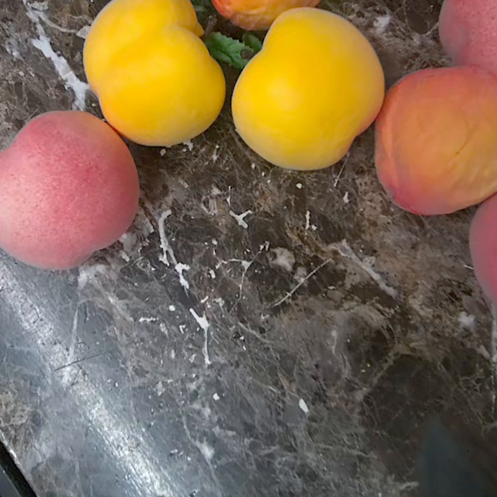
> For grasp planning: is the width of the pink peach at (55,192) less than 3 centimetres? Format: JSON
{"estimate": false}
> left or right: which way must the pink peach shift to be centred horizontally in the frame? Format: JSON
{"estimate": "right"}
